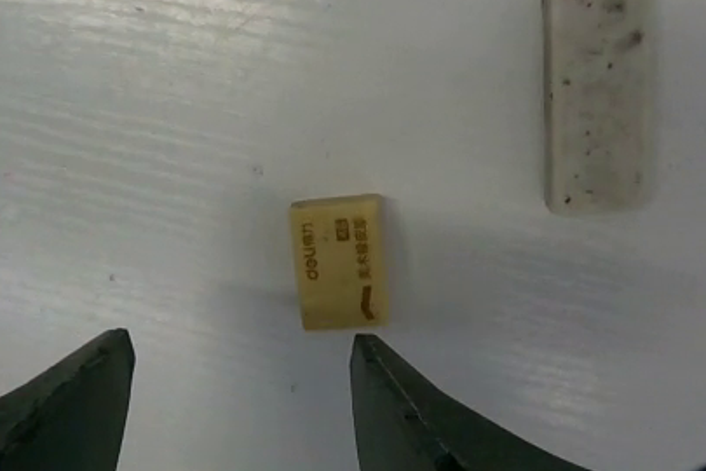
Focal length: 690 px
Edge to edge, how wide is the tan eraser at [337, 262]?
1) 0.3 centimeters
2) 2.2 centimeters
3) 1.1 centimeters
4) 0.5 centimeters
2) 2.2 centimeters
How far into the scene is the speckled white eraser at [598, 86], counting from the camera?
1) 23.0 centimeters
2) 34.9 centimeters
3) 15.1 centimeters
3) 15.1 centimeters
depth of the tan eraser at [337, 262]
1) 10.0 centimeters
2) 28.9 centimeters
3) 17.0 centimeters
3) 17.0 centimeters
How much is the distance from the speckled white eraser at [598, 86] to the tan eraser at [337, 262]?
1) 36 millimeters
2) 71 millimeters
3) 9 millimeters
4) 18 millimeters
2) 71 millimeters
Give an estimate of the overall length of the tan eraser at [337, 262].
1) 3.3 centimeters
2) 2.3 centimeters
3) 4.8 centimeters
1) 3.3 centimeters
